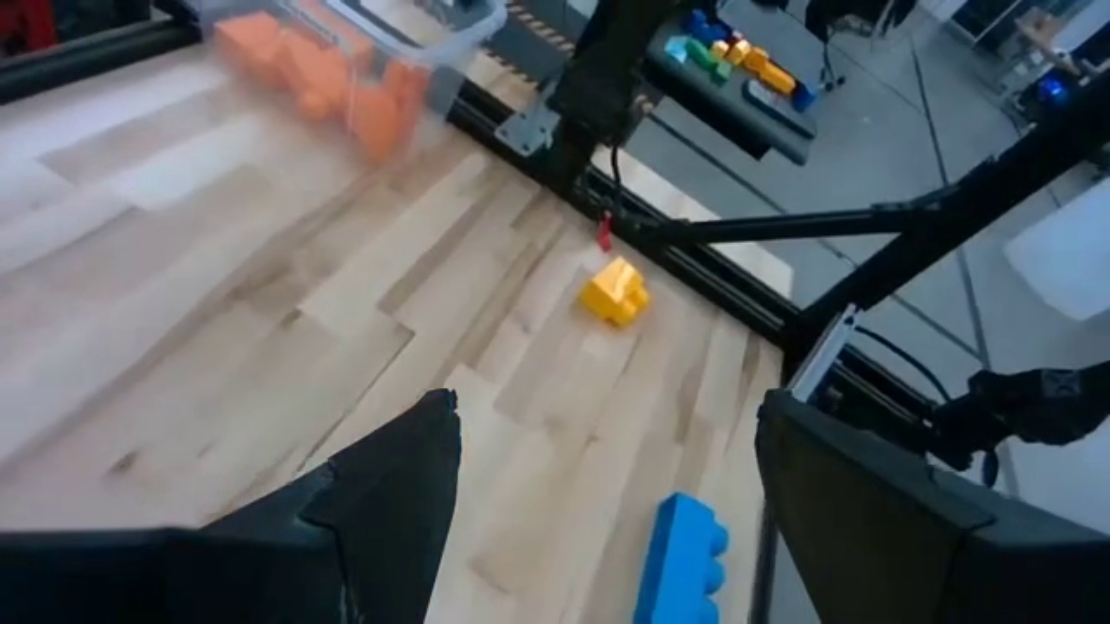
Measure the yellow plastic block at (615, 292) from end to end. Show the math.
Real size ≈ 5.9 cm
Edges: (596, 273), (637, 314)
Size in pixels = √((637 - 596)² + (314 - 273)²) = 58 px
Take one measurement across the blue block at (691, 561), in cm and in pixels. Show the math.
Real size ≈ 6.1 cm
Edges: (647, 556), (722, 566)
Size in pixels = √((722 - 647)² + (566 - 556)²) = 76 px
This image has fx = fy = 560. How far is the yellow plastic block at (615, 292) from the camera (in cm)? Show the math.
Distance from the camera = focal length × real size / size in pixels = 560 × 5.9 / 58 = 57.0 cm
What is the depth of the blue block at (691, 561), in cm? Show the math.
Distance from the camera = focal length × real size / size in pixels = 560 × 6.1 / 76 = 44.9 cm
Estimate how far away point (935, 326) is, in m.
2.897
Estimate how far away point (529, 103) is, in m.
0.739
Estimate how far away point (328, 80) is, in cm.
53.3
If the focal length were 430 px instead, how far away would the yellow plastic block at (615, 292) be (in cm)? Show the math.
Distance from the camera = focal length × real size / size in pixels = 430 × 5.9 / 58 = 43.7 cm
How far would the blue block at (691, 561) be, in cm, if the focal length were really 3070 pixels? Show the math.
Distance from the camera = focal length × real size / size in pixels = 3070 × 6.1 / 76 = 246.4 cm
